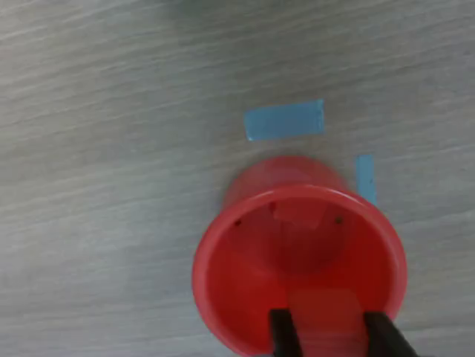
length the small blue tape scrap at pixel <277, 122> please It measures roughly 0.044 meters.
The small blue tape scrap at pixel <277, 122> less wide than 0.05 meters? (yes/no) Yes.
